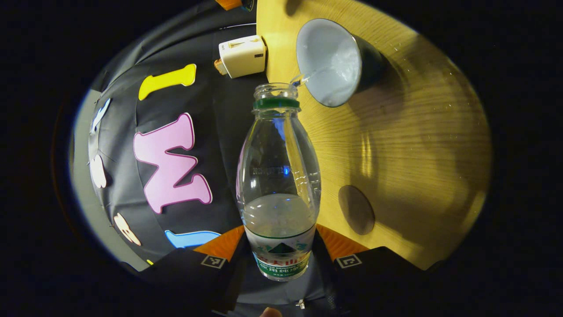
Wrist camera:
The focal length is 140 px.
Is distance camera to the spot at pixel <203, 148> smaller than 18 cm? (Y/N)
N
